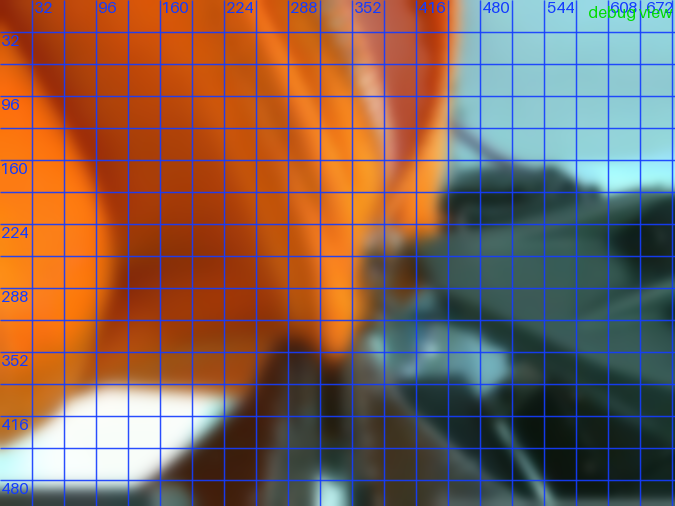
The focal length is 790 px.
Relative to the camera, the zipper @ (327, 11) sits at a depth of 10.9 centimeters.
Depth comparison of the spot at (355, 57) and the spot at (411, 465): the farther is the spot at (355, 57).
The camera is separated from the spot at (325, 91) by 11.3 centimeters.
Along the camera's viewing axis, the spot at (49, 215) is 12.0 centimeters out.
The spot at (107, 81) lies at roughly 12.1 centimeters from the camera.
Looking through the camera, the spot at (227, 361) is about 14.7 centimeters away.
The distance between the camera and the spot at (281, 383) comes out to 11.5 centimeters.
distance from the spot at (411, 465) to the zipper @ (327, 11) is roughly 6.2 centimeters
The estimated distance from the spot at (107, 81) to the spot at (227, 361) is 5.6 centimeters.
